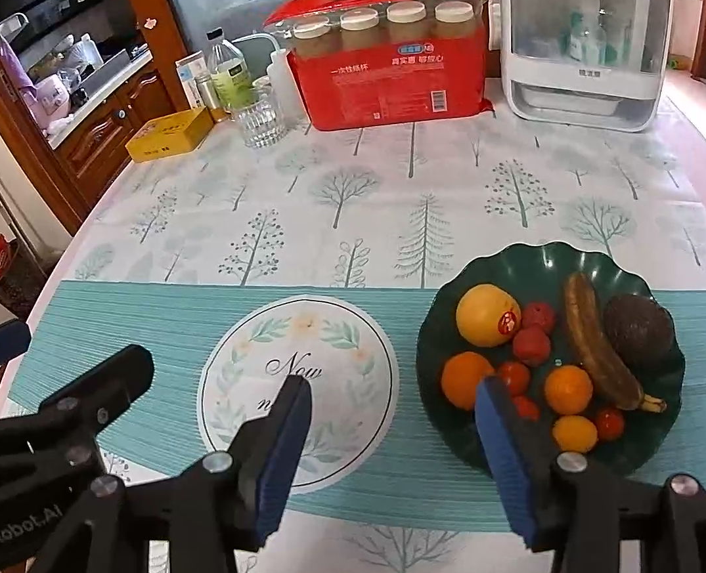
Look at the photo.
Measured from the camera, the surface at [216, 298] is 46 cm away.
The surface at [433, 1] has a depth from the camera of 45 cm.
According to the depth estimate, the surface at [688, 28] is 175 cm from the camera.
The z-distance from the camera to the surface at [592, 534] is 5 cm.
